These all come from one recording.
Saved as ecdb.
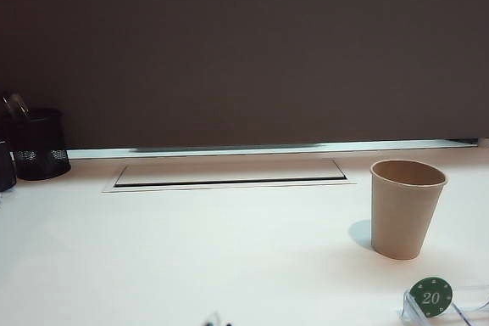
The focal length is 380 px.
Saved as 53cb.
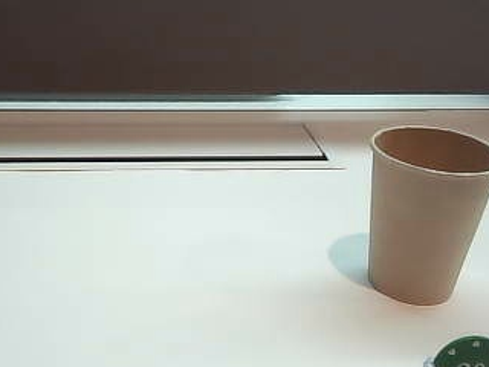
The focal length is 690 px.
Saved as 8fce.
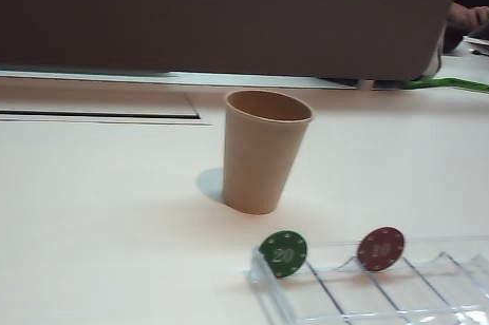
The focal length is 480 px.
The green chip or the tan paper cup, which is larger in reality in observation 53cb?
The tan paper cup

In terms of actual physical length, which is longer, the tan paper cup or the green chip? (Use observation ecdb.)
The tan paper cup

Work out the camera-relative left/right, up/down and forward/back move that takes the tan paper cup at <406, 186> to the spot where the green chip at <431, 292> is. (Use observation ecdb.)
3 mm to the right, 90 mm down, 45 mm back

